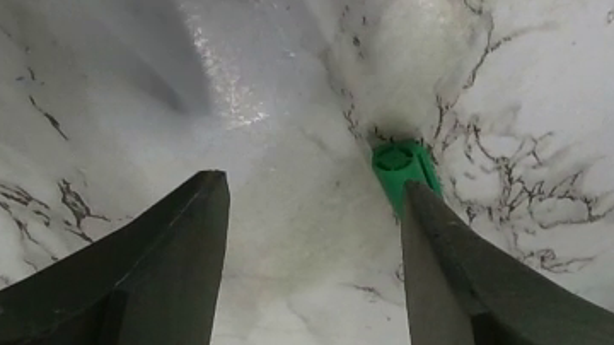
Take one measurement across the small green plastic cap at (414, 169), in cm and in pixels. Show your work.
Actual size: about 1.5 cm
Opposite edges: (383, 185), (432, 161)
Size in pixels = sqrt((432 - 383)^2 + (185 - 161)^2) = 55 px
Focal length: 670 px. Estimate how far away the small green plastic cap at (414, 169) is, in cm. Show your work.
Distance = focal length * actual size / size in pixels = 670 * 1.5 / 55 = 18.3 cm
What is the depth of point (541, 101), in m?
0.18
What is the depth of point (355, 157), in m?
0.18
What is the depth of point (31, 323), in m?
0.07
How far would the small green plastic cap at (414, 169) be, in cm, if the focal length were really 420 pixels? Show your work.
Distance = focal length * actual size / size in pixels = 420 * 1.5 / 55 = 11.5 cm
